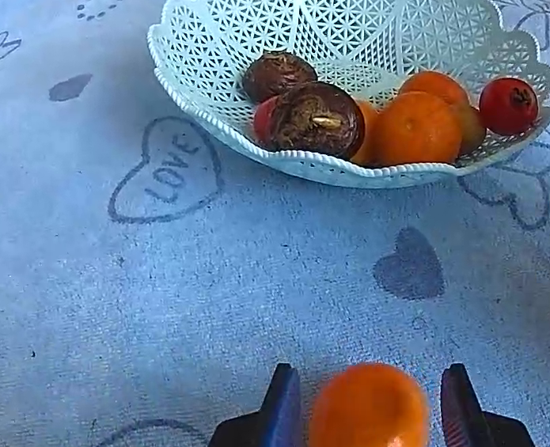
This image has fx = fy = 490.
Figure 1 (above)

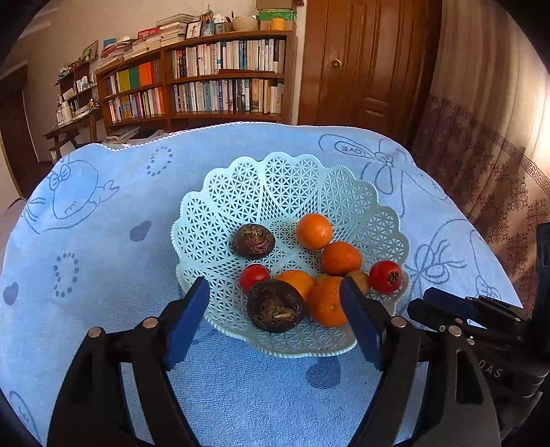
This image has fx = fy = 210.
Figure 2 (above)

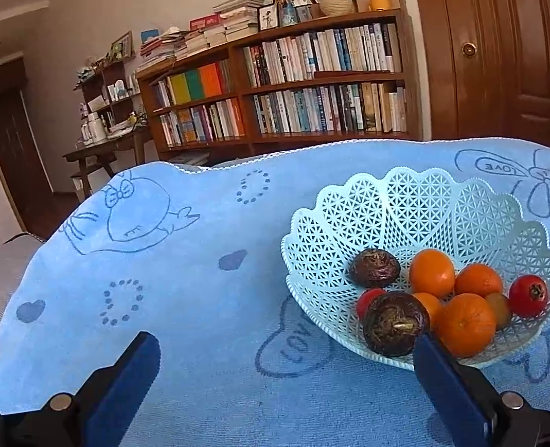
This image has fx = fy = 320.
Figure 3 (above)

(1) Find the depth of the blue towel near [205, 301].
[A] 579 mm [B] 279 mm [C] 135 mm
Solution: [B] 279 mm
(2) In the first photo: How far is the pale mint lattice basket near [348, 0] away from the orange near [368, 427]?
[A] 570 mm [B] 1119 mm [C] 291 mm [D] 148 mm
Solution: [C] 291 mm
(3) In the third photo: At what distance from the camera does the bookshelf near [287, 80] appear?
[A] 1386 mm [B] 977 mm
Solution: [A] 1386 mm
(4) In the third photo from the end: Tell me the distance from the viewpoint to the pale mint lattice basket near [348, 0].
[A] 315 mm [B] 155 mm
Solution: [A] 315 mm
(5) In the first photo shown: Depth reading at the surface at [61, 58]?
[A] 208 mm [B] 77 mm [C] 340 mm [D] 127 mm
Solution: [C] 340 mm
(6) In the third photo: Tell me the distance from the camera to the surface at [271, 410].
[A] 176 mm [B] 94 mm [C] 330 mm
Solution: [A] 176 mm
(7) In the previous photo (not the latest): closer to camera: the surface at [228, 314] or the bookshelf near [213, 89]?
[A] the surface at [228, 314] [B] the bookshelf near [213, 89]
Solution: [A] the surface at [228, 314]
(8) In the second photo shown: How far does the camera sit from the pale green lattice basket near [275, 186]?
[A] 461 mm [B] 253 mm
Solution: [B] 253 mm
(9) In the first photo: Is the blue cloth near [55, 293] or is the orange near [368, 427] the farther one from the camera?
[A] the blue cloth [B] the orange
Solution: [A] the blue cloth
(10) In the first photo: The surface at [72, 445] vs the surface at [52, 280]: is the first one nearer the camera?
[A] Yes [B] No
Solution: [A] Yes
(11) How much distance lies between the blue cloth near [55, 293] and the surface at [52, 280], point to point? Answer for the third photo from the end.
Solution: 7 mm
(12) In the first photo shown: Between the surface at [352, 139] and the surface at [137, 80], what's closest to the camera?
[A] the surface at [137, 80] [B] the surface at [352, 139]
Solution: [B] the surface at [352, 139]
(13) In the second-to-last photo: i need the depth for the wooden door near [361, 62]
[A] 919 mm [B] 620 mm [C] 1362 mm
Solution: [A] 919 mm
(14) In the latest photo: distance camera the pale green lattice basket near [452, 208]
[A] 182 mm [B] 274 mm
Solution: [B] 274 mm
